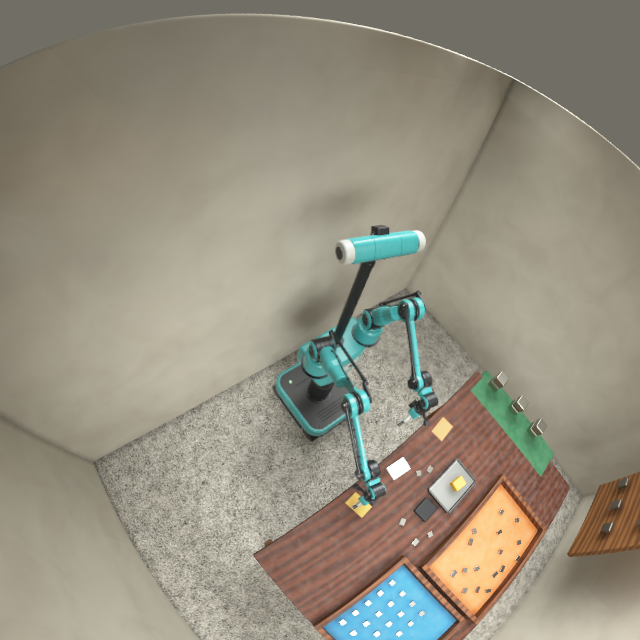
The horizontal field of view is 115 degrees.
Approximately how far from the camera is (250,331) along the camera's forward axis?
200.5 cm

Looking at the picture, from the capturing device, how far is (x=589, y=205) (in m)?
1.520

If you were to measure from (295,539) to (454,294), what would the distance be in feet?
8.269

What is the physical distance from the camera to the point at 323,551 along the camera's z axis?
4.154ft

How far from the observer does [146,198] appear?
34.95 inches

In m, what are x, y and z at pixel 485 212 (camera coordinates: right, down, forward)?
(1.344, -0.873, 2.256)

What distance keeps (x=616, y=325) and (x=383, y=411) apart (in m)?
2.037

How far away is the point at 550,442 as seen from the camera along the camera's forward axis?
2495 millimetres

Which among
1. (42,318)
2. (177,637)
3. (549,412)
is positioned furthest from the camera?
(549,412)

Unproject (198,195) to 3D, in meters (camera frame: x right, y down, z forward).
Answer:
(-0.432, -0.442, 1.021)

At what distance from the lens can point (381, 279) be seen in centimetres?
276.8

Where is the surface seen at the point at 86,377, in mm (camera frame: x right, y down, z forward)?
(-1150, 283, 1265)

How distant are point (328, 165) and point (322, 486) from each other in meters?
2.096

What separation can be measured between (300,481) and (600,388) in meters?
2.563

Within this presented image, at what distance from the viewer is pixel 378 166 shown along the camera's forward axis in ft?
4.984

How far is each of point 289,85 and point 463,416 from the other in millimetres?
1954

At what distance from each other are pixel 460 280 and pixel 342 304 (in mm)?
1162

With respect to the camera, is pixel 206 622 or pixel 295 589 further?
pixel 206 622

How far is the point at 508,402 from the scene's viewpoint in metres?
1.911

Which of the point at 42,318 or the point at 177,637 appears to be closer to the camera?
the point at 42,318

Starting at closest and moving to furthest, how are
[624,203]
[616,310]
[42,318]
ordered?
1. [42,318]
2. [624,203]
3. [616,310]

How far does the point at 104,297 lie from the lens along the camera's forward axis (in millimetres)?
1048

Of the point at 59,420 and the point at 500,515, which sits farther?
the point at 500,515
